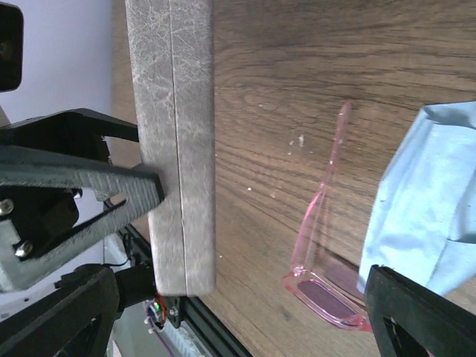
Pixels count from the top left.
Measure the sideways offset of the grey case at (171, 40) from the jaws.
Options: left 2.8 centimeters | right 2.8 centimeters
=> left 2.8 centimeters
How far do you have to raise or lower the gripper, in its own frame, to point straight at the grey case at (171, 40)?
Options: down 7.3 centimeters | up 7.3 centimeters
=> up 7.3 centimeters
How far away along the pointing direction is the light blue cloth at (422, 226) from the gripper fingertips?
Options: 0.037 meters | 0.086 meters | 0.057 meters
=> 0.086 meters
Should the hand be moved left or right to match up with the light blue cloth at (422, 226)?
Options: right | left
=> right
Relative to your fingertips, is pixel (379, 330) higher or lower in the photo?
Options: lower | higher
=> lower
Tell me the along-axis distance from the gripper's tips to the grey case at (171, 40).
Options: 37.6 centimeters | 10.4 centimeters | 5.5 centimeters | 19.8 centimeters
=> 5.5 centimeters
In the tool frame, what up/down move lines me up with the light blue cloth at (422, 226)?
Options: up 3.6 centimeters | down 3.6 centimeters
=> down 3.6 centimeters
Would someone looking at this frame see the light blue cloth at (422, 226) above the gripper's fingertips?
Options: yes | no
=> yes
